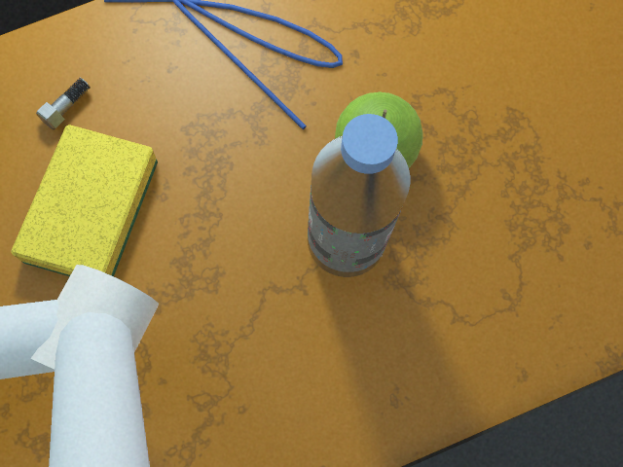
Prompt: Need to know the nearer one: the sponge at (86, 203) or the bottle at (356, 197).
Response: the bottle

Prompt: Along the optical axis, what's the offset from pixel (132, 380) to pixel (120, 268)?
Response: 18.3 centimeters

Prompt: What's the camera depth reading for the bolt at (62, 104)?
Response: 57.1 centimeters

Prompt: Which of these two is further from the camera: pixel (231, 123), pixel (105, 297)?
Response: pixel (231, 123)

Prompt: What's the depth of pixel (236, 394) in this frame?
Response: 51.7 centimeters

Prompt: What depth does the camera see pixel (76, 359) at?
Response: 36.4 centimeters

